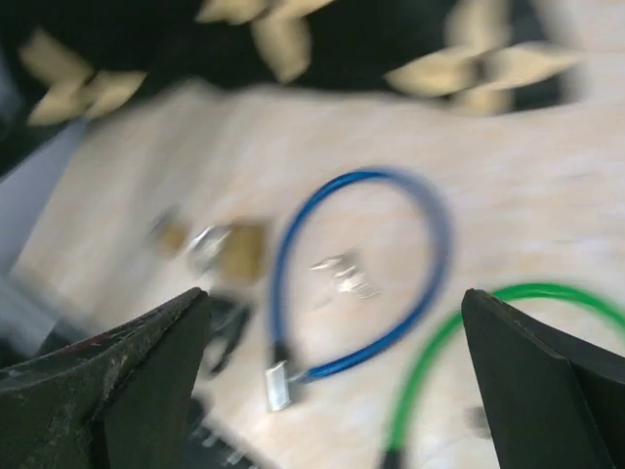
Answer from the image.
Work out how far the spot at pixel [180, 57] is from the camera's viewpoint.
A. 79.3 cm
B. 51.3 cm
B
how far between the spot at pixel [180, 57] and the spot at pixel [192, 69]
1.9 cm
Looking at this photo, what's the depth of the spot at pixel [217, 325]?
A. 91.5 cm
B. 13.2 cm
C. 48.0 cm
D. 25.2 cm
C
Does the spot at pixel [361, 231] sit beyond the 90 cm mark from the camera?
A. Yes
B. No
B
